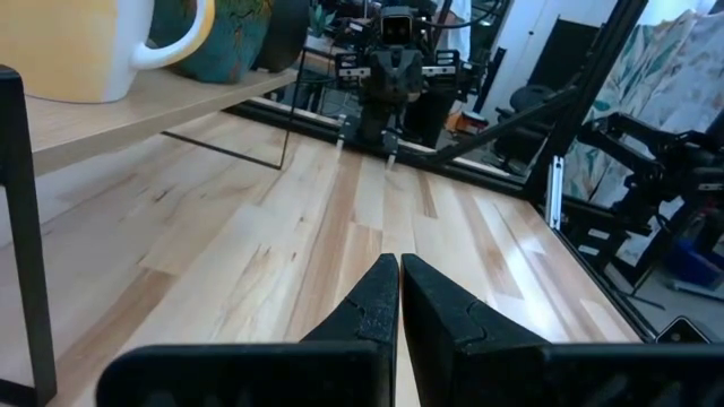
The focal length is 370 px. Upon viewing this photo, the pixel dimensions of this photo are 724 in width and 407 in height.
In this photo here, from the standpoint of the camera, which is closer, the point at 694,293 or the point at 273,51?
the point at 273,51

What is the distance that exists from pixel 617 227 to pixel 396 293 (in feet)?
3.100

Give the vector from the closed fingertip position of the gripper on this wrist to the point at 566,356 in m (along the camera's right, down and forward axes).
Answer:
(0.009, -0.005, -0.075)

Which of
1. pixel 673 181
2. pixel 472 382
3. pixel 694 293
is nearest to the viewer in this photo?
pixel 472 382

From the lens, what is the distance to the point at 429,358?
77 mm

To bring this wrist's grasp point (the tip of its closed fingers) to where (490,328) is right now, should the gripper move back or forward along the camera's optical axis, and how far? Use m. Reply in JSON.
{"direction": "back", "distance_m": 0.047}

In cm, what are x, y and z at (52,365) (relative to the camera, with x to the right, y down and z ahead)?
(-17.2, 8.7, 19.9)

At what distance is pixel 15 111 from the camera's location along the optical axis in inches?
5.26

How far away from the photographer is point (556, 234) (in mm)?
679

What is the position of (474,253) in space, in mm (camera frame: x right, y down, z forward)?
(154, 67, 518)

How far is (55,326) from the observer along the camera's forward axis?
0.243 meters

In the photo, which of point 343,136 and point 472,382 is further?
point 343,136

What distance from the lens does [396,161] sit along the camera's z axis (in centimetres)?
77.8

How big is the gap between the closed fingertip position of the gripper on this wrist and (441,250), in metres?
0.401

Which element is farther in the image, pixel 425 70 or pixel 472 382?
pixel 425 70

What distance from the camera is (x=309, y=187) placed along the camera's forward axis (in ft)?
1.804

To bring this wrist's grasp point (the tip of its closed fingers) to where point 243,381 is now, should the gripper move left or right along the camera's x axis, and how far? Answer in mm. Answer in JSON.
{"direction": "left", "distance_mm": 22}

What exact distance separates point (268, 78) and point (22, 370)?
12.73 inches

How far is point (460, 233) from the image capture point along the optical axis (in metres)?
0.561

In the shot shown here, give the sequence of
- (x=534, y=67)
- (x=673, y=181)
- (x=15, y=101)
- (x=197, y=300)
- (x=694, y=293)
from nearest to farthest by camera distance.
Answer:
(x=15, y=101) → (x=197, y=300) → (x=673, y=181) → (x=694, y=293) → (x=534, y=67)

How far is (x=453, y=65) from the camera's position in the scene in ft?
1.800

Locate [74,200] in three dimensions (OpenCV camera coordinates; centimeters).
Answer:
(-29.0, -0.6, 36.1)

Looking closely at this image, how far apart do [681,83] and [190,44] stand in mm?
3516

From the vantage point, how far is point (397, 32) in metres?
0.550

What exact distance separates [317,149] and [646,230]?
2.491 feet

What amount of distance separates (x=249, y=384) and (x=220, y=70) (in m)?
0.331

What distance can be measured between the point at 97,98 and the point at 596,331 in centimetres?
52.5
